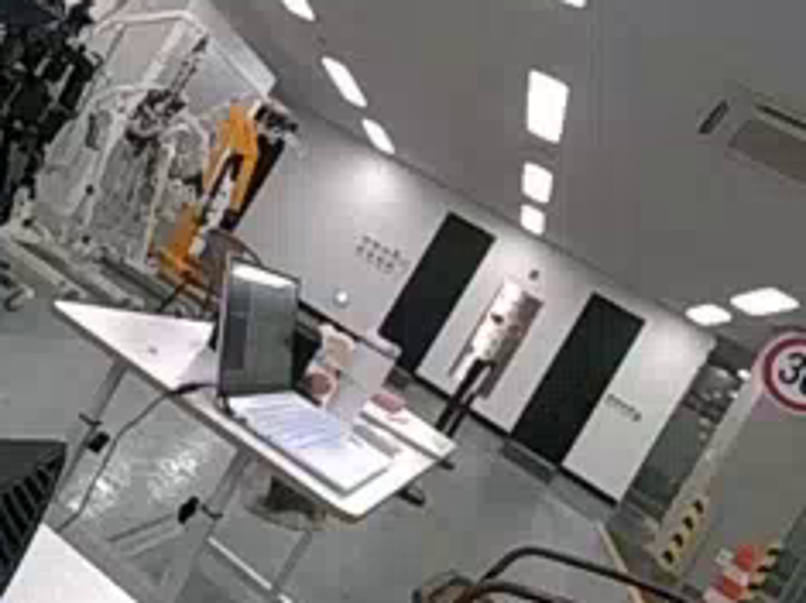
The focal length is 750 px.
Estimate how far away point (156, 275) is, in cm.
606.9
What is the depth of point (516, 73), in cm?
502.8
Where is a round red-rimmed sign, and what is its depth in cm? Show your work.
Pixel: (804, 364)
Edges: (804, 337), (804, 416)
Size in pixels = 416 - 337 = 79 px
True size ≈ 44.6 cm
Distance = focal length · true size / size in pixels = 750 · 44.6 / 79 = 423.4 cm
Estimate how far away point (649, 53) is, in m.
3.864
